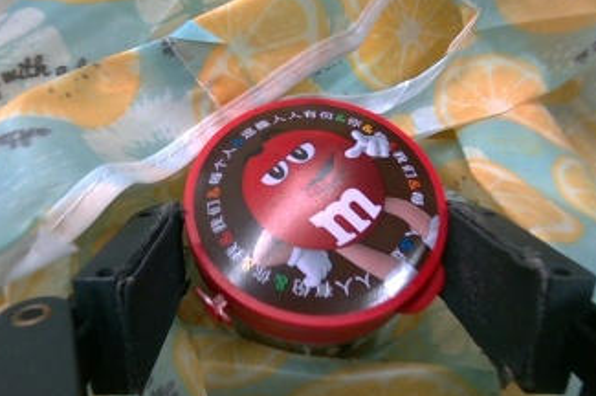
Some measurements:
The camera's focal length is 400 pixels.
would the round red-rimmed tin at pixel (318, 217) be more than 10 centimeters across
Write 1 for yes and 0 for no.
0
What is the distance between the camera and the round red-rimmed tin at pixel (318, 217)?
8.1 centimeters
